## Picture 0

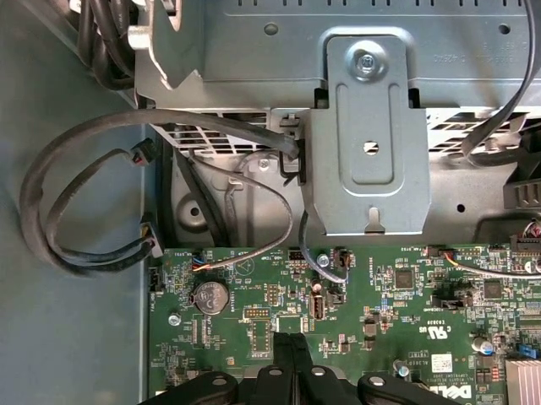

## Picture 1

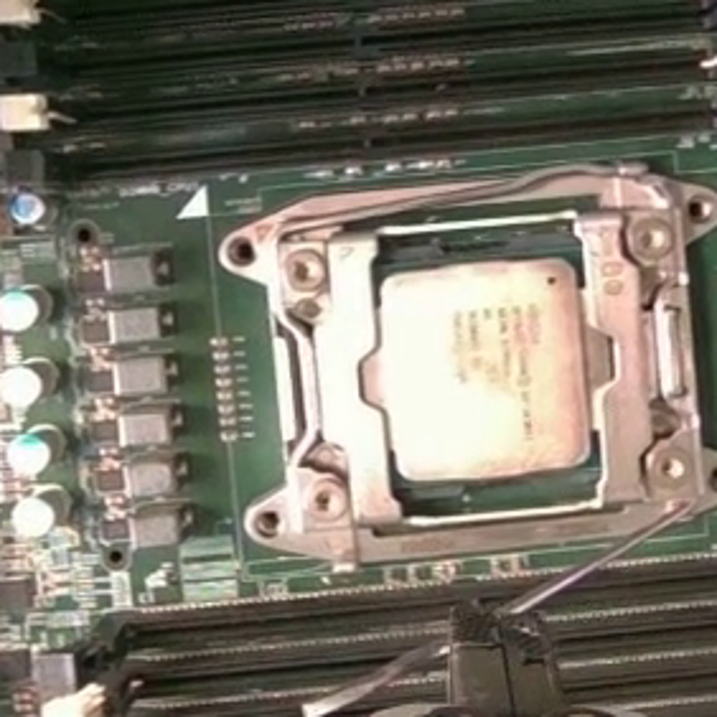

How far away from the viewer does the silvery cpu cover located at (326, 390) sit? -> 7.9 inches
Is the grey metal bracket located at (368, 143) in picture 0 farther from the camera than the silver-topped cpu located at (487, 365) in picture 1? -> Nope
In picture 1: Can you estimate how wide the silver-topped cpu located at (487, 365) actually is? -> 1.7 inches
